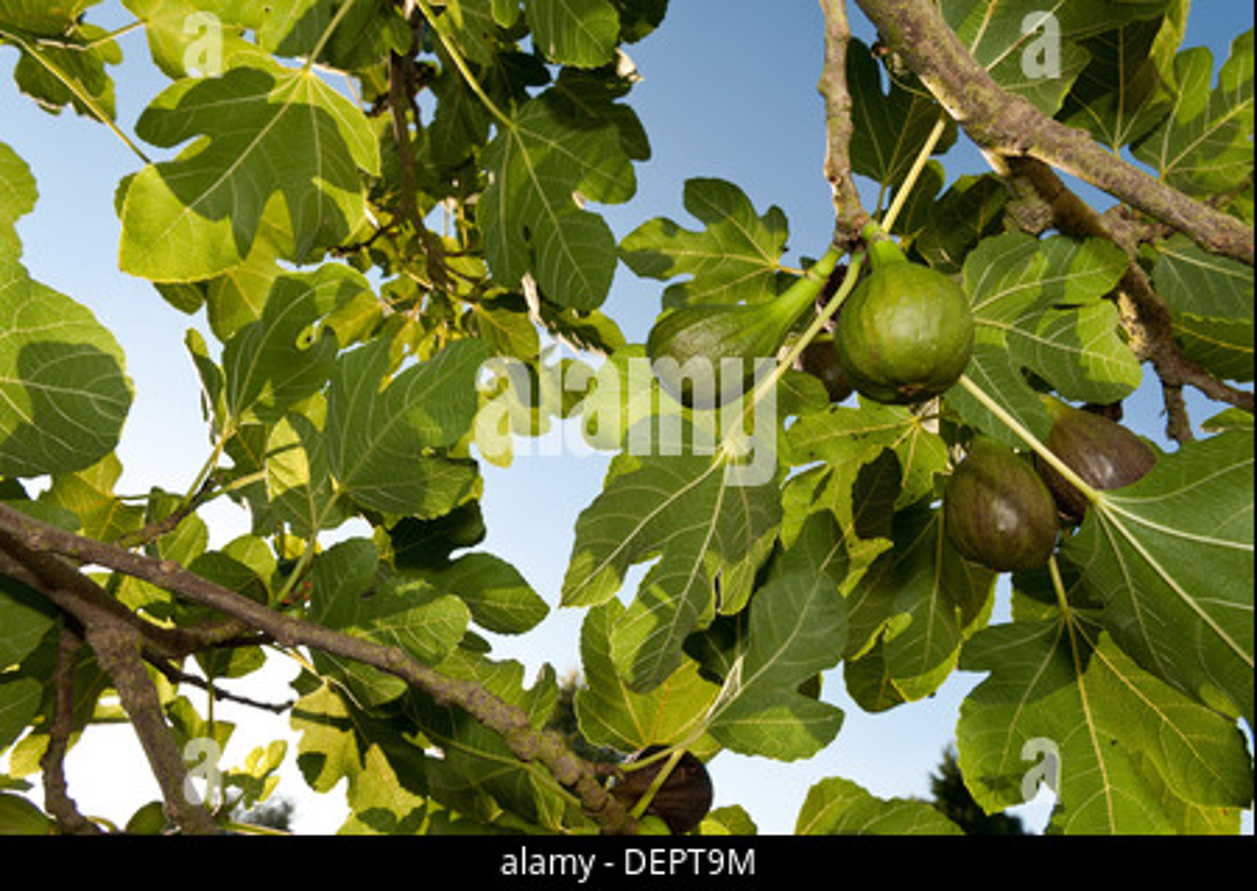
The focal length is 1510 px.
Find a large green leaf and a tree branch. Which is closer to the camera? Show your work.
Large green leaf: pixel (247, 171), depth ≈ 92.4 cm
Tree branch: pixel (149, 722), depth ≈ 72.3 cm
Depths: 72.3 < 92.4
Answer: tree branch
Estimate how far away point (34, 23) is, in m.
1.027
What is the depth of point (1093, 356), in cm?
81.0
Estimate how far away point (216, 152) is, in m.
0.914
